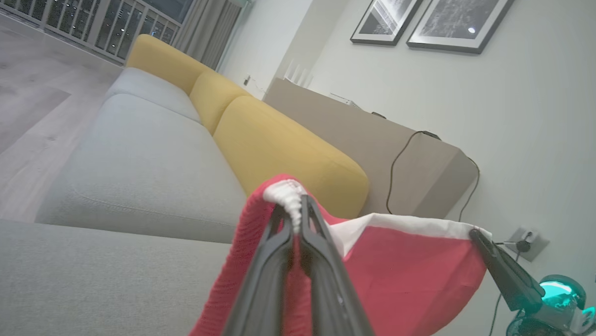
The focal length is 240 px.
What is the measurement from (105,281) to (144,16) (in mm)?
3319

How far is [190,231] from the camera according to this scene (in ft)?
2.111

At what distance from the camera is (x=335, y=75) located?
169.7cm

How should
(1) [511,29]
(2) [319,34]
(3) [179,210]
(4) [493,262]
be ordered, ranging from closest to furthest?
(4) [493,262]
(3) [179,210]
(1) [511,29]
(2) [319,34]

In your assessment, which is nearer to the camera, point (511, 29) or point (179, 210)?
point (179, 210)

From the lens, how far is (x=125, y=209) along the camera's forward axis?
0.550 meters

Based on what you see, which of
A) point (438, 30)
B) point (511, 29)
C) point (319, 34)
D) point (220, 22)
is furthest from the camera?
point (220, 22)

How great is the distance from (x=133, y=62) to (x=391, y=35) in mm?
2121

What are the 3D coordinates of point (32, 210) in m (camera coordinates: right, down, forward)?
(-0.882, 0.142, 0.740)

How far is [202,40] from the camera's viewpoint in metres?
2.867

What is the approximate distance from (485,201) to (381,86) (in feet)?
2.649

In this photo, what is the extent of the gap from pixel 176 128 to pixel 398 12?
4.690 feet

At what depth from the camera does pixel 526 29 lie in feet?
3.028

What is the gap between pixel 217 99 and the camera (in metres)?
1.618

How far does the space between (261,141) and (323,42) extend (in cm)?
126.6

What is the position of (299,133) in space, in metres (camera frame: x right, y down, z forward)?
(0.003, -0.140, 0.963)

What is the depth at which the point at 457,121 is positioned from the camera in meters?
1.020

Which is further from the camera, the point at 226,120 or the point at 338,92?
the point at 338,92

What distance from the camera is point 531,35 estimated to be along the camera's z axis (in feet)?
2.971

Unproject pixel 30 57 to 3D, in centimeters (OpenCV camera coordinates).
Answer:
(-217.5, -89.8, 176.8)

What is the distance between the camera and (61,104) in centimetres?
144.2

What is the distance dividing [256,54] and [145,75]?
0.944 meters

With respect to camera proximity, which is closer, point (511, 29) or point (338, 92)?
point (511, 29)
